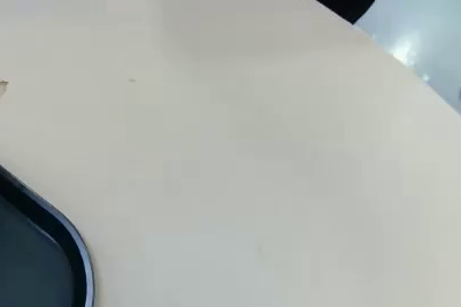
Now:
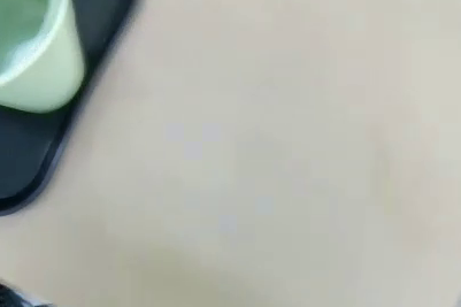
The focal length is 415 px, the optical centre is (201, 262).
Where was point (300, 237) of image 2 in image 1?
out of view
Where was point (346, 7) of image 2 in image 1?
out of view
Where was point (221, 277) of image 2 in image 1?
out of view
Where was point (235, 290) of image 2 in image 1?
out of view
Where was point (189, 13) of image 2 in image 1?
out of view
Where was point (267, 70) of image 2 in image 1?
out of view
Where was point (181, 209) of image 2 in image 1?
out of view
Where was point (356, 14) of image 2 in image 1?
out of view
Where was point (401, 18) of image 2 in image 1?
out of view
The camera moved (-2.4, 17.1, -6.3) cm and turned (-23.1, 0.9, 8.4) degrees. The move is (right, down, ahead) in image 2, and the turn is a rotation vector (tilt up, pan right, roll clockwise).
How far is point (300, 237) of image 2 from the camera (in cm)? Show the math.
In image 1: out of view, so can't triangulate
Depth ~ 36.9 cm
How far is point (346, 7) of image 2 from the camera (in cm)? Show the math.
In image 1: out of view, so can't triangulate
Depth ~ 32.8 cm
